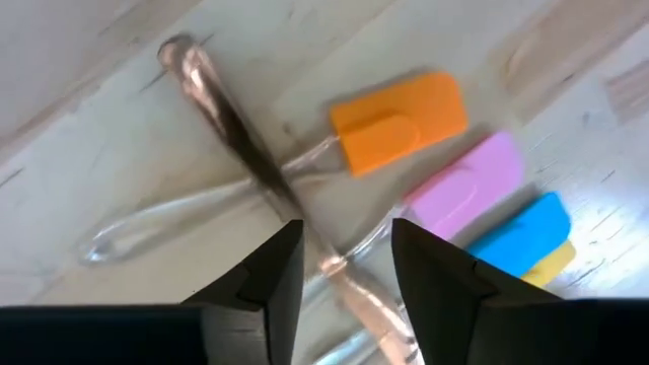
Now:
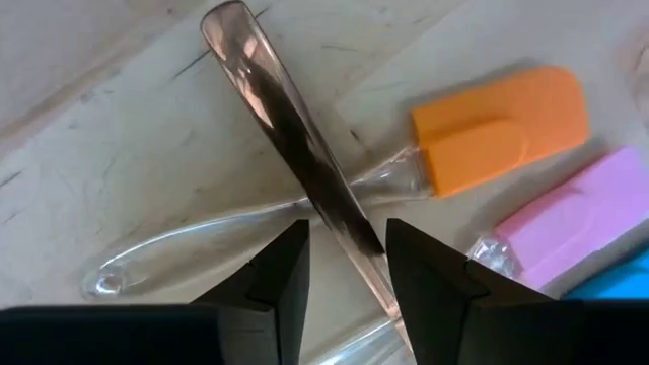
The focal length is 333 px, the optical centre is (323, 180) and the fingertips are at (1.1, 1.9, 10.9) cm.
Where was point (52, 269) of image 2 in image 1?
[54, 243]
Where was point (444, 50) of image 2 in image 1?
[354, 61]
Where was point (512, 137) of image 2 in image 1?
[407, 128]
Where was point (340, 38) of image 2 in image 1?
[270, 55]
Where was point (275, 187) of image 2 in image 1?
[224, 171]
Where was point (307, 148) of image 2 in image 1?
[248, 141]
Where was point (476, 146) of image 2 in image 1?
[379, 136]
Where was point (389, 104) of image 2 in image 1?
[314, 104]
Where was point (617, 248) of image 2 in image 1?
[501, 209]
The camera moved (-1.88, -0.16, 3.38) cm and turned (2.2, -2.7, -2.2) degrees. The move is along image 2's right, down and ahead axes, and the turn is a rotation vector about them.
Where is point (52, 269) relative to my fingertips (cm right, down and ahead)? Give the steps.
Match in image 1: (54, 243)
Lens distortion: small
With the camera's turn undone = (54, 243) rotated by (-2.2, 2.7, 2.2) degrees = (75, 244)
Parallax in y = 244 - 269 = -25 px
Pixels from centre = 244 - 180 = 64 px
Depth = (focal length * move down - pixels from centre * move ahead) / parallax = (333 * (-0.16) - 64 * 3.38) / (-25) = (-53.28 - 216.32) / (-25) = -269.6 / (-25) = 10.8 cm
Right of the camera = (x - centre x) * depth / focal length = (52 - 323) * 10.8 / 333 = -8.8 cm
Down from the camera = (y - centre y) * depth / focal length = (269 - 180) * 10.8 / 333 = 2.9 cm
Offset = (right, down, depth) - fingertips = (-8.8, 2.9, 10.8) - (1.1, 1.9, 10.9) = (-9.9, 1.0, -0.1) cm
Would the fingertips close on that exact spot? no
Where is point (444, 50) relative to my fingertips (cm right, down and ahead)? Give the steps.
Match in image 1: (354, 61)
Lens distortion: small
With the camera's turn undone = (354, 61) rotated by (-2.2, 2.7, 2.2) degrees = (374, 76)
Parallax in x = 374 - 444 = -70 px
Pixels from centre = 374 - 323 = 51 px
Depth = (focal length * move right - pixels from centre * move ahead) / parallax = (333 * (-1.88) - 51 * 3.38) / (-70) = (-626.04 - 172.38) / (-70) = -798.42 / (-70) = 11.4 cm
Right of the camera = (x - centre x) * depth / focal length = (444 - 323) * 11.4 / 333 = 4.1 cm
Down from the camera = (y - centre y) * depth / focal length = (50 - 180) * 11.4 / 333 = -4.5 cm
Offset = (right, down, depth) - fingertips = (4.1, -4.5, 11.4) - (1.1, 1.9, 10.9) = (3.0, -6.4, 0.5) cm
Would the fingertips close on that exact spot? no
